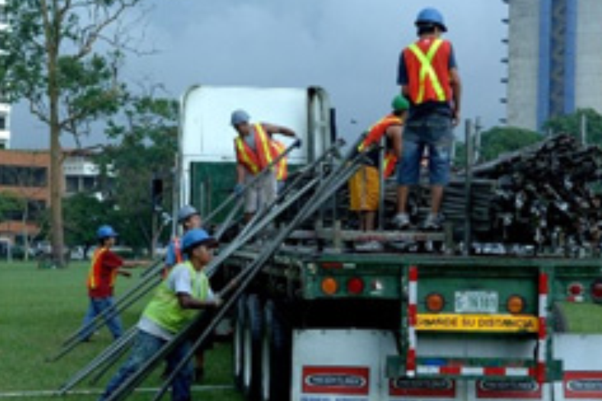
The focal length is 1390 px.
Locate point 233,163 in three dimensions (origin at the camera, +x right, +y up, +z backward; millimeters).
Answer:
(-929, 507, -19257)

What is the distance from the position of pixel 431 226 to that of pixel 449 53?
159 centimetres

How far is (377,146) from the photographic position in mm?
11853

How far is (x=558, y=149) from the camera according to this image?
10.4m

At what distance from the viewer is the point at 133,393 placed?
43.6ft

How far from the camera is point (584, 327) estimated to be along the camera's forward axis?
2337cm

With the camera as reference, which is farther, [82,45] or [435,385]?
[82,45]

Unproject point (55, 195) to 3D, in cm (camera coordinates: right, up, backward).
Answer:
(-1005, 19, -5673)

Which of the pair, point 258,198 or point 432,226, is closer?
point 432,226

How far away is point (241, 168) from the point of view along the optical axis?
16229 millimetres

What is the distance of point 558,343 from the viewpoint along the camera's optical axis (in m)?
10.2

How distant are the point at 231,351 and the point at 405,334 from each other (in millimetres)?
6588

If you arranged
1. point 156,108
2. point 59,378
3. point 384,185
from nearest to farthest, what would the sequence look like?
1. point 384,185
2. point 59,378
3. point 156,108

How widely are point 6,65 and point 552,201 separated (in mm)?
47065

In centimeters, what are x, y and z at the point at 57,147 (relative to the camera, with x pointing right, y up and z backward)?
(-969, 210, -5526)

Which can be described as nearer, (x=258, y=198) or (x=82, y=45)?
(x=258, y=198)

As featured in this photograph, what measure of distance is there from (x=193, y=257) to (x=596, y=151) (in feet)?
10.7

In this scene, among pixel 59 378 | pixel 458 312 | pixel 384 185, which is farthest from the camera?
pixel 59 378

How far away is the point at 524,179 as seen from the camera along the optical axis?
33.6 feet

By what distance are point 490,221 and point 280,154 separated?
573cm

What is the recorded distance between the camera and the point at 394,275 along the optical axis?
982 centimetres

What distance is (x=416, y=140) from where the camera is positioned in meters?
11.6

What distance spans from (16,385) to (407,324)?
6.01 m
